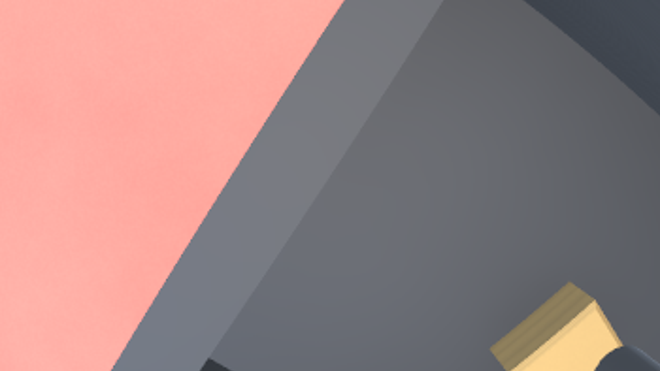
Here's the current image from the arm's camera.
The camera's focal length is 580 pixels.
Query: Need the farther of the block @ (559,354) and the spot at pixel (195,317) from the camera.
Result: the block @ (559,354)
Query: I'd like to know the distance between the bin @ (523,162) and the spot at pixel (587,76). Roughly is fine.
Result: 1 in
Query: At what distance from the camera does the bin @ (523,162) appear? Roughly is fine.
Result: 5 in
